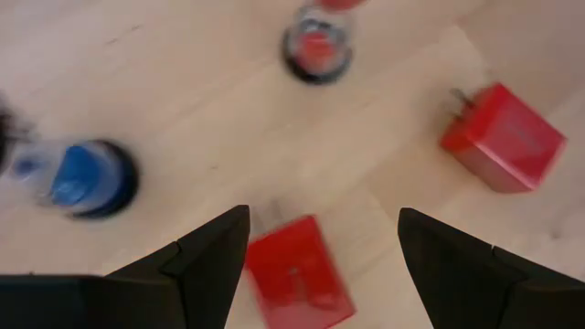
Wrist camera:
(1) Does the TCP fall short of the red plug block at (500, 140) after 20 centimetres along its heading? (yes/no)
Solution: No.
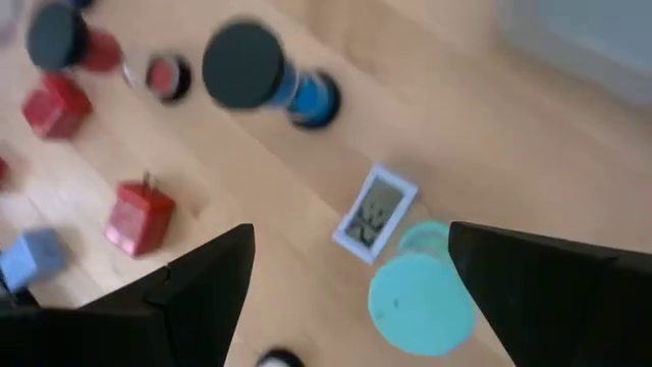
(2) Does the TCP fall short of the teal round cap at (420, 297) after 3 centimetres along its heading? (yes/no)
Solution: No.
